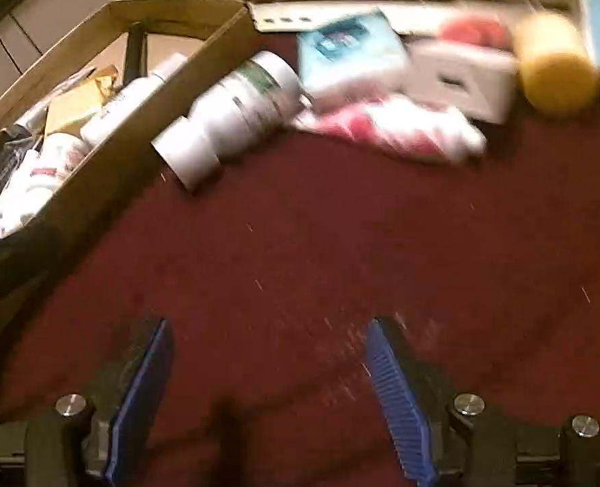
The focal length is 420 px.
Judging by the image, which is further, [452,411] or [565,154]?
[565,154]

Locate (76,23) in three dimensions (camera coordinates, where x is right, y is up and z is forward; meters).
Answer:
(-0.582, 0.573, 0.871)

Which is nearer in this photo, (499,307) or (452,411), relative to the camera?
(452,411)

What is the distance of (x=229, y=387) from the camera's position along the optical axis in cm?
15.1

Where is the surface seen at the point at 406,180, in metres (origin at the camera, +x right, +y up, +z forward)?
(0.046, 0.027, 0.177)

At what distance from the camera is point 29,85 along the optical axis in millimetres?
306

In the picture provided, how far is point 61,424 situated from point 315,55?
19.9cm

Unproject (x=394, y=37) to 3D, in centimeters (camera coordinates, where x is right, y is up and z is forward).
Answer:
(5.0, 10.4, 19.1)

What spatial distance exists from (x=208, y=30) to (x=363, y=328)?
0.244 m

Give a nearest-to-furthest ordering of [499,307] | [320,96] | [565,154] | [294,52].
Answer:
[499,307], [565,154], [320,96], [294,52]

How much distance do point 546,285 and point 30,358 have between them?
241 millimetres

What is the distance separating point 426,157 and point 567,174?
66 mm

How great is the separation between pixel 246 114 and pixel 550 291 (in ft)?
0.509

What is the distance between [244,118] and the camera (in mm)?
194

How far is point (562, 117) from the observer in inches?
6.61

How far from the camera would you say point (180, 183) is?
8.46 inches

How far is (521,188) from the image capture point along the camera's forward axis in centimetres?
15.8

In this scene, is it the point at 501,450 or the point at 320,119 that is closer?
the point at 501,450

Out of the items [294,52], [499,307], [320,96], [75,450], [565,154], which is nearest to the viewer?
[75,450]

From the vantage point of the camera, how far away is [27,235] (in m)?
0.132

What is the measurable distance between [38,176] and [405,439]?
0.220 m

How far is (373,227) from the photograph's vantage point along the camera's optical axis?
17.0cm

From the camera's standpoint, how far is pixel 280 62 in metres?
0.197
